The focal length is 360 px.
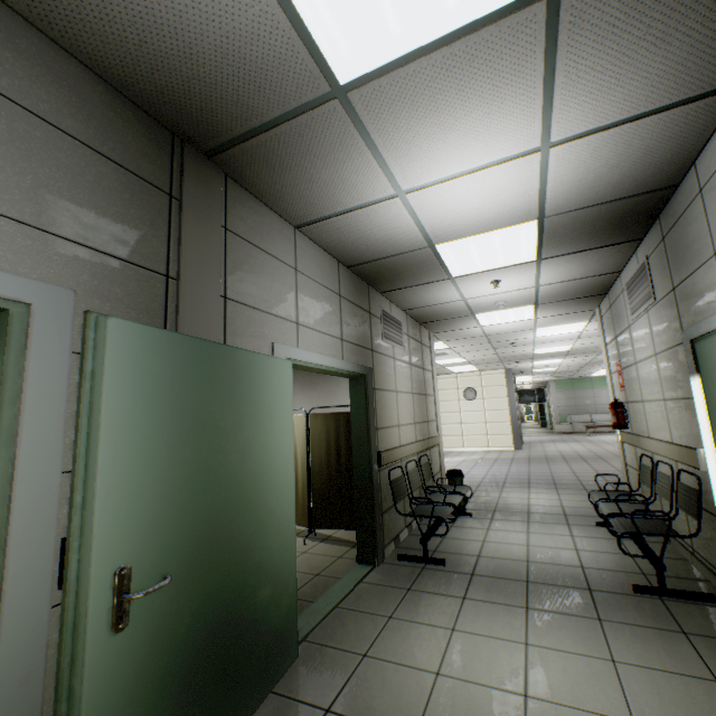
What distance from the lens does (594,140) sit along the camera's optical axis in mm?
2320

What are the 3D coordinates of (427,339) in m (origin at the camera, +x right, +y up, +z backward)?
(1.43, 0.38, -7.30)

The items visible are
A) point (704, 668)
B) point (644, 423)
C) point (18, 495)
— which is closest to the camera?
point (18, 495)

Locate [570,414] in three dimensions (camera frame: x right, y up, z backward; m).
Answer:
(12.91, -3.44, -21.80)

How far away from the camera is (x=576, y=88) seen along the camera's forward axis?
6.36ft

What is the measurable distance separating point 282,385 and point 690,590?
3.86 meters

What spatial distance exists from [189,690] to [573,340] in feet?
33.5

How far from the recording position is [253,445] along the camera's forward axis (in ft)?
7.22

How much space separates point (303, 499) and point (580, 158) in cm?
478

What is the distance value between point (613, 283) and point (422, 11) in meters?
4.96

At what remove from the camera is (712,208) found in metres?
2.46

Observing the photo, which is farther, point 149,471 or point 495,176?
point 495,176

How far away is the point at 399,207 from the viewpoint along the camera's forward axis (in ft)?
9.70

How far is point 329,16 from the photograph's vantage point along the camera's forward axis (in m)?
1.53

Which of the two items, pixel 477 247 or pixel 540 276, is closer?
pixel 477 247

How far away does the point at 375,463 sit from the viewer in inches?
162

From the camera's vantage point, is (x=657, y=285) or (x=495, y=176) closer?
(x=495, y=176)

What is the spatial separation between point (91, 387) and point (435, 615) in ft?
9.72

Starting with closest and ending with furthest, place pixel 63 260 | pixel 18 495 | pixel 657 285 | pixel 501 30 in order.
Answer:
pixel 18 495 < pixel 63 260 < pixel 501 30 < pixel 657 285

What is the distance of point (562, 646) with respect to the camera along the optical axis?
2.43 m

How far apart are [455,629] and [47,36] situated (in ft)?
13.7

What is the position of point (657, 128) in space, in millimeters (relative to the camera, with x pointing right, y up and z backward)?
(1876, 1441, -2244)

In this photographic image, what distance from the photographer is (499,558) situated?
391 centimetres
